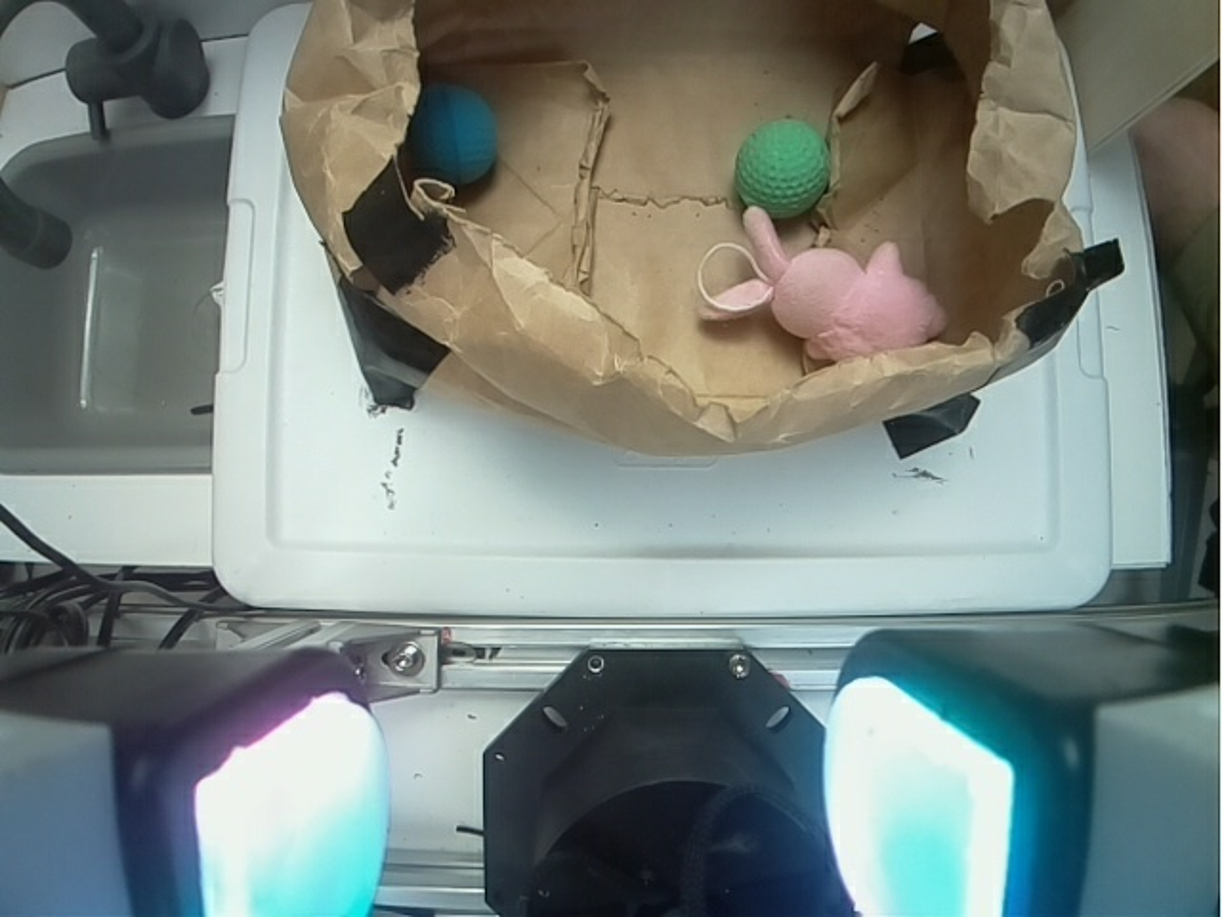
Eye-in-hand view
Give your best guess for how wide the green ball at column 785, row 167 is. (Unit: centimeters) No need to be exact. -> roughly 4 centimeters
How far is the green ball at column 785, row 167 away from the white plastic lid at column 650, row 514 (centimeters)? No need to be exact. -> It comes to 16 centimeters.
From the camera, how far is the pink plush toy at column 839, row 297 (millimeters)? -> The depth is 261 millimeters.
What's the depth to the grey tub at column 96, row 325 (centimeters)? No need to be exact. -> Approximately 36 centimeters.
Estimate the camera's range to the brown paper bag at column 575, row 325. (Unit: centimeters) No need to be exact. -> It's about 17 centimeters away.
